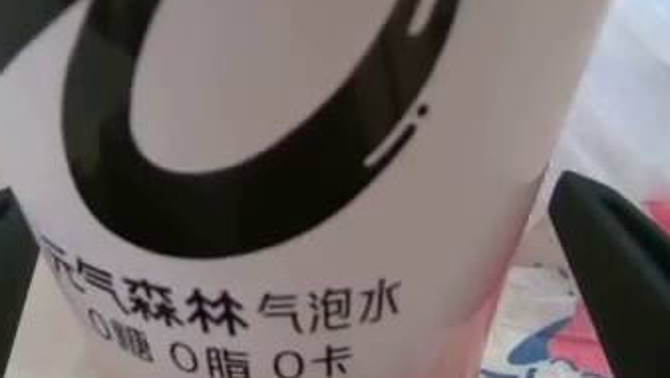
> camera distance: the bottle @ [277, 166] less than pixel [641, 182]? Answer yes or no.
yes
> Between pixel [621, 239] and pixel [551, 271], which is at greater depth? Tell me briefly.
Of the two, pixel [621, 239] and pixel [551, 271], the farther is pixel [551, 271].
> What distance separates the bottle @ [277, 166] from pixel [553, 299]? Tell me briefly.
The vector from the bottle @ [277, 166] to pixel [553, 299] has a length of 172 millimetres.
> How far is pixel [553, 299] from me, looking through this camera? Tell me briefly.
The estimated depth of pixel [553, 299] from the camera is 203 millimetres.
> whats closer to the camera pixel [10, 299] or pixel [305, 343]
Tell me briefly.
Of pixel [305, 343] and pixel [10, 299], the one nearer the lens is pixel [305, 343].
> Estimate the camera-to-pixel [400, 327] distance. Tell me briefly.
The camera is separated from pixel [400, 327] by 64 millimetres.
